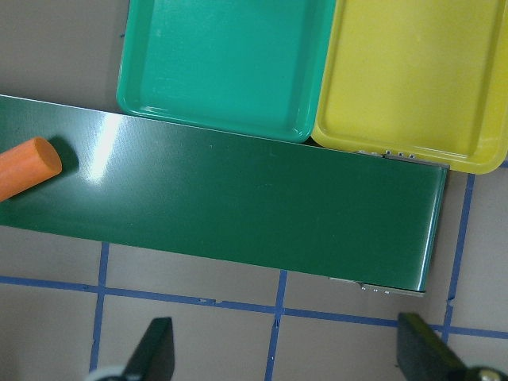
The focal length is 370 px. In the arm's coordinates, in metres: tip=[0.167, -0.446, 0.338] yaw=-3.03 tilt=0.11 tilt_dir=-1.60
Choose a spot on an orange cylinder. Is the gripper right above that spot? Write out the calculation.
Orange cylinder: pixel (30, 163)
Spot straight below the gripper: (263, 239)
Offset right in the picture ≈ -0.253 m
Offset up in the picture ≈ 0.094 m
Picture right, in the arm's axes = (cos(yaw), sin(yaw)) = (cos(-3.03), sin(-3.03)) = (-0.994, -0.111)
Picture up, in the arm's axes = (-sin(yaw), cos(yaw)) = (0.111, -0.994)
Move = offset right × picture right + offset up × picture up = -0.253 × (-0.994, -0.111) + 0.094 × (0.111, -0.994) = (0.262, -0.065) m
Goal = tip + move = (0.167, -0.446) + (0.262, -0.065) = (0.429, -0.511) m
Length of the move = √(0.262² + (-0.065)²) = 0.270 m
Lined up (within 0.02 m)? 0.270 ≥ 0.02, so no
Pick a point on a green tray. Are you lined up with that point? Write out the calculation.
Green tray: pixel (236, 67)
Spot straight below the gripper: (263, 239)
Offset right in the picture ≈ -0.029 m
Offset up in the picture ≈ 0.221 m
Picture right, in the arm's axes = (cos(yaw), sin(yaw)) = (cos(-3.03), sin(-3.03)) = (-0.994, -0.111)
Picture up, in the arm's axes = (-sin(yaw), cos(yaw)) = (0.111, -0.994)
Move = offset right × picture right + offset up × picture up = -0.029 × (-0.994, -0.111) + 0.221 × (0.111, -0.994) = (0.053, -0.216) m
Goal = tip + move = (0.167, -0.446) + (0.053, -0.216) = (0.220, -0.662) m
Length of the move = √(0.053² + (-0.216)²) = 0.222 m
Lined up (within 0.02 m)? 0.222 ≥ 0.02, so no
